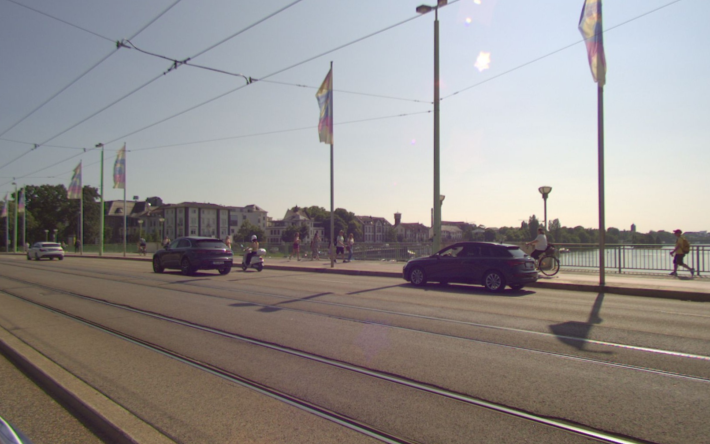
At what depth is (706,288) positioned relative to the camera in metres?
11.6

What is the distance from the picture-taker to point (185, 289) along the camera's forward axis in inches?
494

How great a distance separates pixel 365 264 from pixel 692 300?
14.8 m

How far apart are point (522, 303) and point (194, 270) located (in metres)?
12.7

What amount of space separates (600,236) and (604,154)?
8.06 ft

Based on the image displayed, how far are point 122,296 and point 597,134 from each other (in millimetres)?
14142

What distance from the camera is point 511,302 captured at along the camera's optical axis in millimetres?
10310

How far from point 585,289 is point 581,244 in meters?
5.58

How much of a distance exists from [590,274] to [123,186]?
125 ft

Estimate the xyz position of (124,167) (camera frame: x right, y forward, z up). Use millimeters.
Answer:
(-20540, 39908, 4713)

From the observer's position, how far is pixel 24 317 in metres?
7.88

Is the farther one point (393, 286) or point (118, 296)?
point (393, 286)

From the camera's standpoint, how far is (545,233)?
15691mm

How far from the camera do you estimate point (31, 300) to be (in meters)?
10.3

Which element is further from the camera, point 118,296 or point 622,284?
point 622,284

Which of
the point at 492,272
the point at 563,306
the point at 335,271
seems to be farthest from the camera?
the point at 335,271

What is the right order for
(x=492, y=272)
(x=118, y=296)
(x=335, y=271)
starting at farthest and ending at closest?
(x=335, y=271)
(x=492, y=272)
(x=118, y=296)

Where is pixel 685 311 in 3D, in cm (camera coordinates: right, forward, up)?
(680, 883, -179)

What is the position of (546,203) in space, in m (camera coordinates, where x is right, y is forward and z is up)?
(8.31, 18.77, 0.78)

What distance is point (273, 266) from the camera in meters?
21.0

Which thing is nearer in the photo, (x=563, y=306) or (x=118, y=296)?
(x=563, y=306)

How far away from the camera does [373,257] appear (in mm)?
25492

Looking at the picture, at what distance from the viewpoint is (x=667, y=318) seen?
8.15 metres
